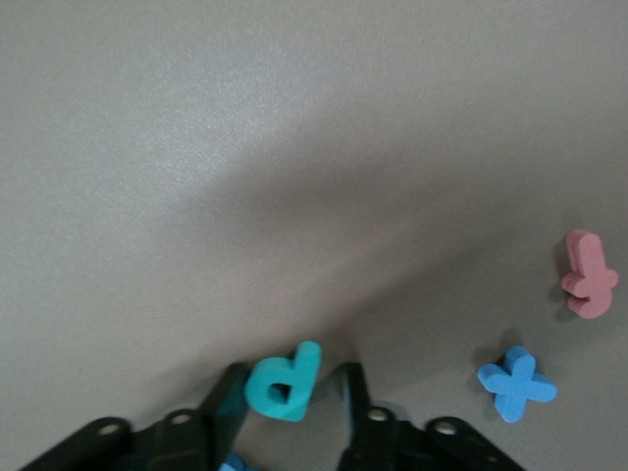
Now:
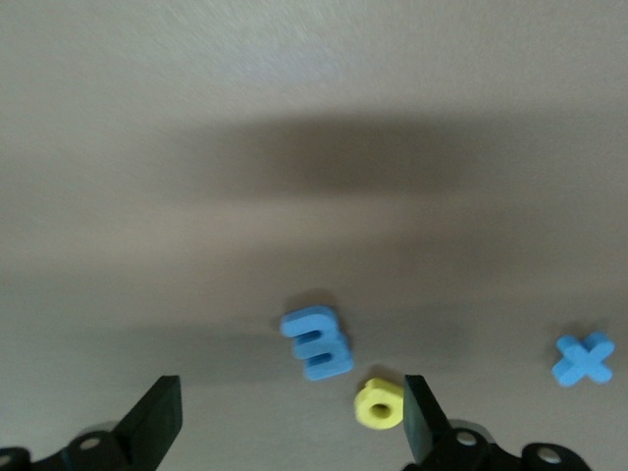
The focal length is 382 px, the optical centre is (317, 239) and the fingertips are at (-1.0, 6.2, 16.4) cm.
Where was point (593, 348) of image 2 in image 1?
[512, 369]
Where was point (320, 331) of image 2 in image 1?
out of view
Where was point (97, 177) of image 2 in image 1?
out of view
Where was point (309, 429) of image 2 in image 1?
out of view
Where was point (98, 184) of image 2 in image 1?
out of view
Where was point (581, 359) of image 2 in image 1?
[509, 386]
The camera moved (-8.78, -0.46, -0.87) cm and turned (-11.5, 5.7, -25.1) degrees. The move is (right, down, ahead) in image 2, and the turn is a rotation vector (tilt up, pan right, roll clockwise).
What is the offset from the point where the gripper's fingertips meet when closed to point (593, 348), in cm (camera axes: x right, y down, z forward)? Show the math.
Match in image 1: (512, 369)
Lens distortion: small
With the camera's turn undone = (512, 369) rotated by (11.5, -5.7, 25.1) degrees = (407, 342)
Disparity in x = 407 - 593 = -186 px
Pixels from centre = 407 - 317 = 90 px
Depth = (focal length * move right - pixels from centre * move ahead) / disparity = (382 * (-8.78) - 90 * (-0.87)) / (-186) = (-3353.96 - (-78.3)) / (-186) = -3275.66 / (-186) = 17.6 cm
Right of the camera ~ 12.9 cm
Down from the camera ~ 5.1 cm
From the fingertips = (right, down, depth) - fingertips = (12.9, 5.1, 17.6) - (-1.0, 6.2, 16.4) = (13.9, -1.1, 1.2) cm
Would closing now pinch that exact spot? no
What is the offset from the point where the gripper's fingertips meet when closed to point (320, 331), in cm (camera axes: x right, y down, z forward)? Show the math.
Match in image 1: out of view, so can't triangulate
Depth ~ 17.7 cm
Right of the camera = (x - centre x) * depth / focal length = (320 - 317) * 17.7 / 382 = 0.1 cm
Down from the camera = (y - centre y) * depth / focal length = (331 - 239) * 17.7 / 382 = 4.3 cm
From the fingertips = (right, down, depth) - fingertips = (0.1, 4.3, 17.7) - (-1.0, 6.2, 16.4) = (1.1, -1.9, 1.3) cm
Would closing now pinch that exact spot? no
